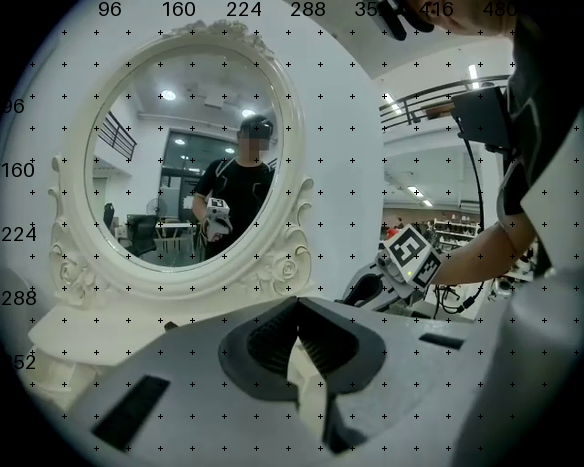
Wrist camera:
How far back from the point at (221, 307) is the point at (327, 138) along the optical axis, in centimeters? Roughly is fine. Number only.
12
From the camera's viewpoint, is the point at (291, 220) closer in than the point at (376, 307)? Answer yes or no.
No.
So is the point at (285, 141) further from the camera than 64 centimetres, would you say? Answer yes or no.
No.
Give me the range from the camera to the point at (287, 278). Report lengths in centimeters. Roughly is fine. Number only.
32
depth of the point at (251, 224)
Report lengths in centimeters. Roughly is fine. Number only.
30
